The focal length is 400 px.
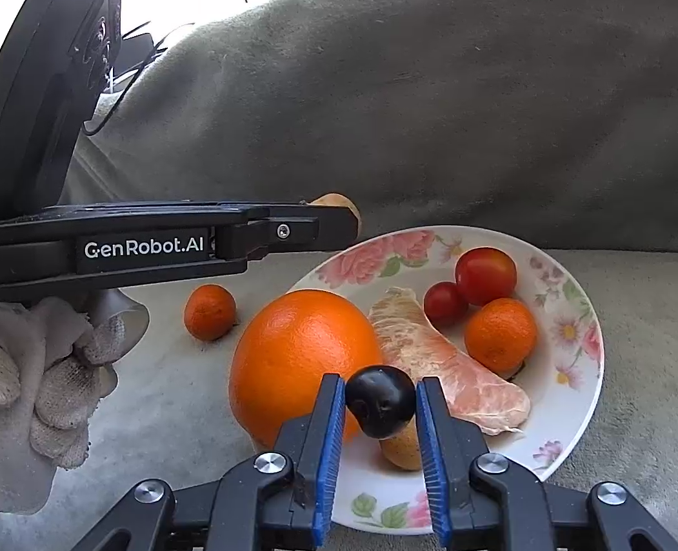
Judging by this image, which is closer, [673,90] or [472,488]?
[472,488]

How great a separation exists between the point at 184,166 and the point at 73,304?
8.10 inches

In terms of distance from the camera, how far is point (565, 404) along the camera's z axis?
13.9cm

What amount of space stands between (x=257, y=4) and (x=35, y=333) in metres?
0.223

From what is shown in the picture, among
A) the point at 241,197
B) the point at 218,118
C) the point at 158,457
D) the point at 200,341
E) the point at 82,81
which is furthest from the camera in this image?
the point at 241,197

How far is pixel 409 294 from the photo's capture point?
0.234m

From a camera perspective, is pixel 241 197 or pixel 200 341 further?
pixel 241 197

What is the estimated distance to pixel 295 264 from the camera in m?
0.314

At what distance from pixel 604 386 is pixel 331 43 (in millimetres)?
236

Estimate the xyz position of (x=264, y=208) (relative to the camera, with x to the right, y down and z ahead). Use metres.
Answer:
(-0.024, -0.022, 0.128)

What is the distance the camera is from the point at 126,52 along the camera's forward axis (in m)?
0.336

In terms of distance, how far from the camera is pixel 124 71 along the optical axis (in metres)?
0.333

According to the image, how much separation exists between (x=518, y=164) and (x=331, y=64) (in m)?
0.126

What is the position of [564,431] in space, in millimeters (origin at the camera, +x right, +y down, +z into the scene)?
(86, 61, 128)

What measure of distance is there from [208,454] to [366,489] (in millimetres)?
105

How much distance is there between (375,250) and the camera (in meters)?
0.249

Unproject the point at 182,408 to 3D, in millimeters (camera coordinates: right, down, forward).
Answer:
(-104, 86, 237)

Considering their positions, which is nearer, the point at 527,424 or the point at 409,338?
the point at 527,424

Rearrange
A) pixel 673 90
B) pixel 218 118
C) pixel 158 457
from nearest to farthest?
pixel 673 90 < pixel 158 457 < pixel 218 118

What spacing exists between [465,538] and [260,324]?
119 millimetres

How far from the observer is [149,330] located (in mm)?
312

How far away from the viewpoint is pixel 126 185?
363 millimetres

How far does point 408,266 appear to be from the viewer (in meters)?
0.242
